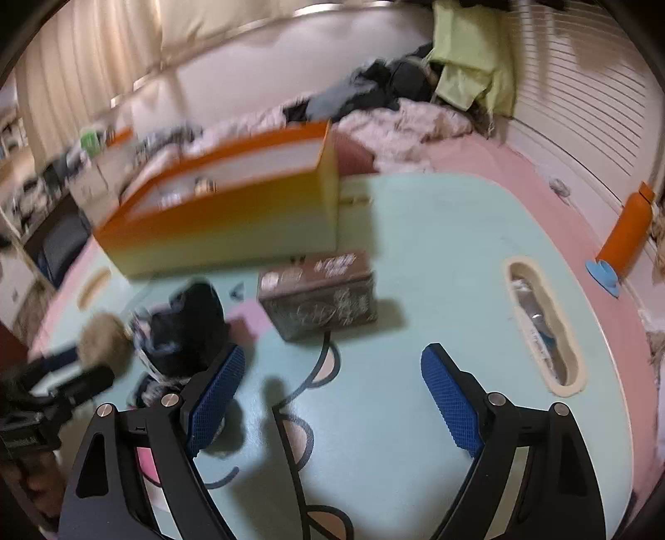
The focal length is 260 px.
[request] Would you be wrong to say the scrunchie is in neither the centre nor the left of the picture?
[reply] yes
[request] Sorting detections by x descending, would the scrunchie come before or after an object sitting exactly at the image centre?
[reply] after
